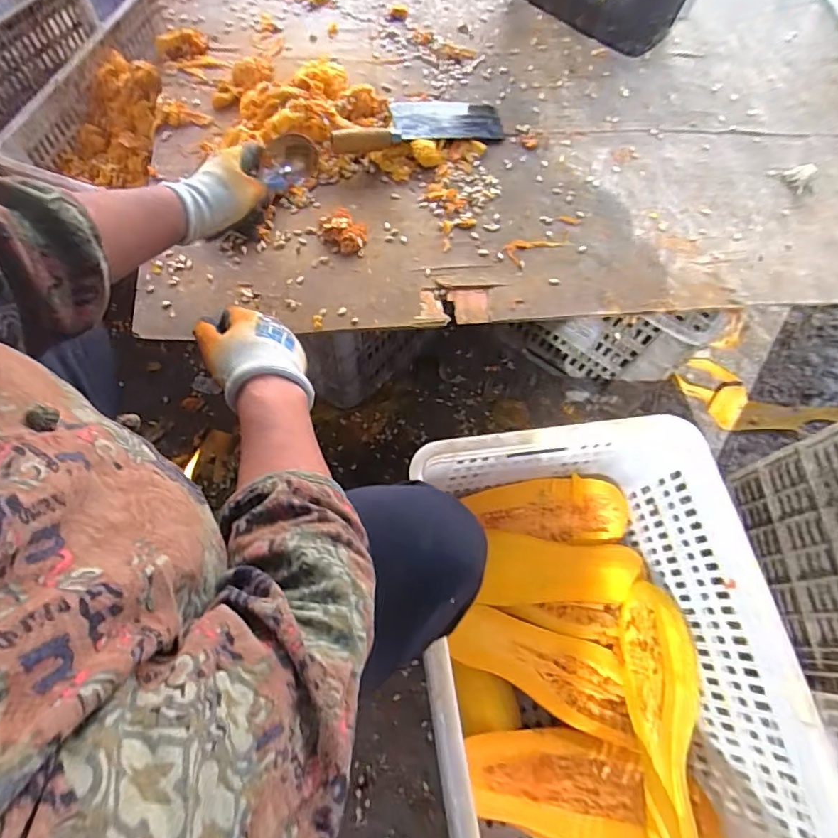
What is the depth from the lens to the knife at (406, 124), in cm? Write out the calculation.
Opposite edges: (331, 133), (501, 119)
True span parallel to the image plane ≈ 25.6 cm
Span in the image = √((501 − 331)² + (133 − 119)²) = 171 px
Focal length ≈ 500 px
Distance from the camera = focal length × true span ÷ span in the image = 500 × 25.6 ÷ 171 = 74.9 cm
